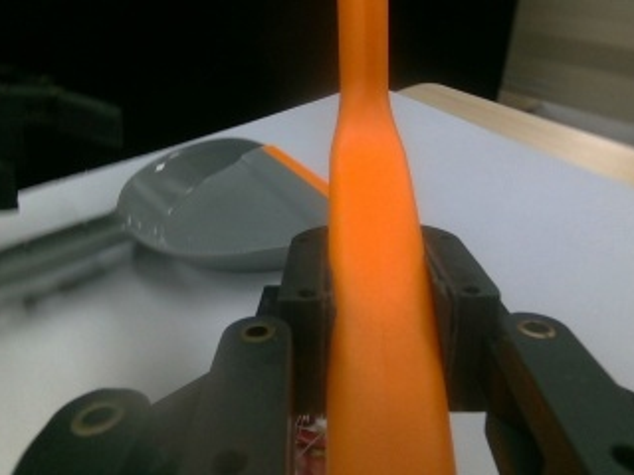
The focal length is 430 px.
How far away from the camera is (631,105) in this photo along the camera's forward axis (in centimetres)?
121.4

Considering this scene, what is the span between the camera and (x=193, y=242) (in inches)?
12.15

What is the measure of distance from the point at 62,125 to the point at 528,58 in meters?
1.536

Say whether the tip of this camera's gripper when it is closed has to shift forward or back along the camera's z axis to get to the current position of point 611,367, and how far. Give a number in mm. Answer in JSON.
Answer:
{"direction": "forward", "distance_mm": 83}

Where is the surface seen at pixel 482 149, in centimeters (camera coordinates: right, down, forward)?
(14.4, -7.7, 36.9)

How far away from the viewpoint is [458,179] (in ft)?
1.108

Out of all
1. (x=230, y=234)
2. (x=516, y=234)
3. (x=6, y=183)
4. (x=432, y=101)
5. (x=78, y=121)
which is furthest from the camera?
(x=432, y=101)

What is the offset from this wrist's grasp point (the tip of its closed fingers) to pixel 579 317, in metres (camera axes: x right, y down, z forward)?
(0.124, 0.036, 0.107)

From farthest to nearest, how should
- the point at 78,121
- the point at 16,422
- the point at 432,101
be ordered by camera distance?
the point at 432,101 > the point at 78,121 > the point at 16,422

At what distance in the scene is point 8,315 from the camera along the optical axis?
0.270 metres

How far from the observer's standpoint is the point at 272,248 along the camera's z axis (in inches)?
10.07

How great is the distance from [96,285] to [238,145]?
178 mm

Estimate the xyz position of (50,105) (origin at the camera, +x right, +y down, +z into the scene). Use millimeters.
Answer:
(-150, -74, 247)

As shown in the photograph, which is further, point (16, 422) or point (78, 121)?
point (78, 121)

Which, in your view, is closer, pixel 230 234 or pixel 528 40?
pixel 230 234

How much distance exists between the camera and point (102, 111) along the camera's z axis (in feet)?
0.836

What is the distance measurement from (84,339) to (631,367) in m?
0.284

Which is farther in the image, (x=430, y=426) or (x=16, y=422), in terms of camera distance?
(x=16, y=422)

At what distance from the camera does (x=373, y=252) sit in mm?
87

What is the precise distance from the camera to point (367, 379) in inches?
2.90

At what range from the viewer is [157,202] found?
0.324 m

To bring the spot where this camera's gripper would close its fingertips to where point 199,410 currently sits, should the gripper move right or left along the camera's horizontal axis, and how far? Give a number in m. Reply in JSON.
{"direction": "left", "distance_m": 0.028}

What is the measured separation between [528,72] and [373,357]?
64.49 inches

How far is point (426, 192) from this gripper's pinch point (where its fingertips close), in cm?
23.0

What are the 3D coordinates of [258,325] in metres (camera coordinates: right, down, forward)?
(-0.010, 0.015, 0.072)

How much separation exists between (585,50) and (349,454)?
1.551 m

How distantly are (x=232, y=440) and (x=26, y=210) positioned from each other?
16.09 inches
